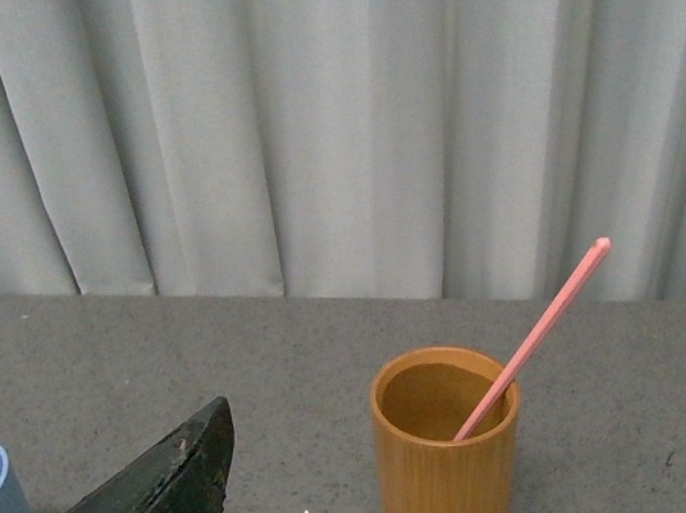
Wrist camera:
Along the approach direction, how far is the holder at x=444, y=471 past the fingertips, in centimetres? 14.4 centimetres
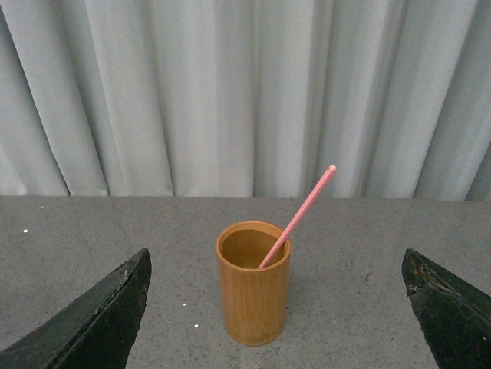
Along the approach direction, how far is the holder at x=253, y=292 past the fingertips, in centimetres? 14.4 centimetres
